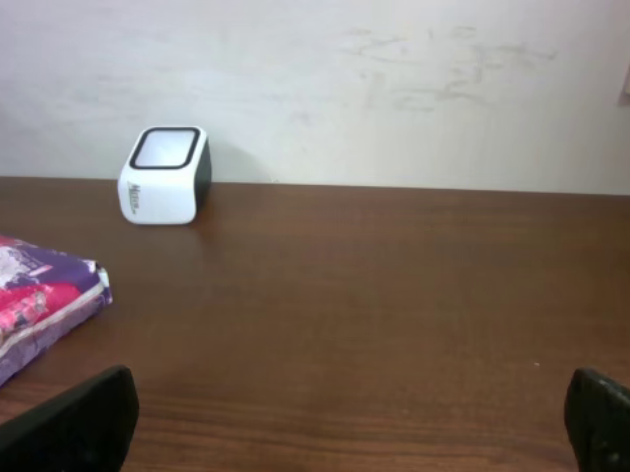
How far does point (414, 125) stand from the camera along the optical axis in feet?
1.88

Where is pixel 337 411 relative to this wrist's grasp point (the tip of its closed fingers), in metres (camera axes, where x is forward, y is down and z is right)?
(0.197, 0.086, 0.009)

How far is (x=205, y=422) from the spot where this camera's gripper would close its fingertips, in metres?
0.23

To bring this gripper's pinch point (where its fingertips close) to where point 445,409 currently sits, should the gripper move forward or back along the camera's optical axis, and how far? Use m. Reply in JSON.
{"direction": "forward", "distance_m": 0.193}

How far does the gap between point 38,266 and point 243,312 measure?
0.534 ft

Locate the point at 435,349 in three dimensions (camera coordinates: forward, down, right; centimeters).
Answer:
(33.8, 9.2, 9.7)

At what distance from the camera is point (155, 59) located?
0.57m

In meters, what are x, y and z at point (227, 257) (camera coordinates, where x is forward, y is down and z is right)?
(0.468, 0.023, -0.093)

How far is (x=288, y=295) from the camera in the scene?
15.97 inches

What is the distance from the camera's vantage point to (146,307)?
1.306ft

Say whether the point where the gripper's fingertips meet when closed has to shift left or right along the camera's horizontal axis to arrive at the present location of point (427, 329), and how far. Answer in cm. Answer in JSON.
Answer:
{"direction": "right", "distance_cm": 8.9}

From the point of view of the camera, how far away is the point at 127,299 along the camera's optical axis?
409 millimetres

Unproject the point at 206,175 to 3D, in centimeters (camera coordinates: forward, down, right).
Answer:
(59.2, -8.3, -14.6)

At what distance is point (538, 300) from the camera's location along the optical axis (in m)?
0.39

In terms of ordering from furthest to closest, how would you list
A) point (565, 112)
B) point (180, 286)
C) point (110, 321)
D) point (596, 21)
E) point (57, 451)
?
1. point (565, 112)
2. point (596, 21)
3. point (180, 286)
4. point (110, 321)
5. point (57, 451)

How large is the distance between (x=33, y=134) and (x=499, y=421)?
70.6cm

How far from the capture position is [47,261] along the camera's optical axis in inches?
13.93

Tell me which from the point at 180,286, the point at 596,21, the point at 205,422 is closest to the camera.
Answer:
the point at 205,422

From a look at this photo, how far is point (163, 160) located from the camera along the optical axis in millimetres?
534

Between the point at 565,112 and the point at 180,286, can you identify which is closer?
the point at 180,286

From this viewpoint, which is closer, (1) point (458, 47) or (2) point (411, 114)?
(1) point (458, 47)

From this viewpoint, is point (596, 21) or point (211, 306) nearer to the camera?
point (211, 306)

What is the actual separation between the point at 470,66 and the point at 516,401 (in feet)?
1.35

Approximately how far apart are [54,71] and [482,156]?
0.60 meters

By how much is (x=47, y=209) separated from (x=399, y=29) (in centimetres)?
51.0

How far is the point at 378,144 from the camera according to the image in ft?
1.94

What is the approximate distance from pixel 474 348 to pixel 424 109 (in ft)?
1.12
